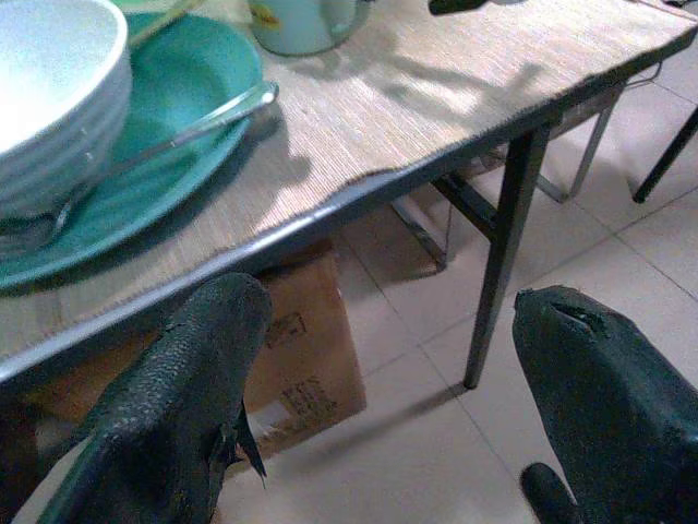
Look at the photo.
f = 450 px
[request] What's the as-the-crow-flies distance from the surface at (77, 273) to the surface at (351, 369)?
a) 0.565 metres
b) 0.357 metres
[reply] a
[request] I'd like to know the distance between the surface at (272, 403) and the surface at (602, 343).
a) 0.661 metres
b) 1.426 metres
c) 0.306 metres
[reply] a
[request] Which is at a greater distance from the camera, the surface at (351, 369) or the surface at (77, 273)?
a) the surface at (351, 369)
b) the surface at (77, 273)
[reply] a
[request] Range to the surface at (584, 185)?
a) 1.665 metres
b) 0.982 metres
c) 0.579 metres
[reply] b
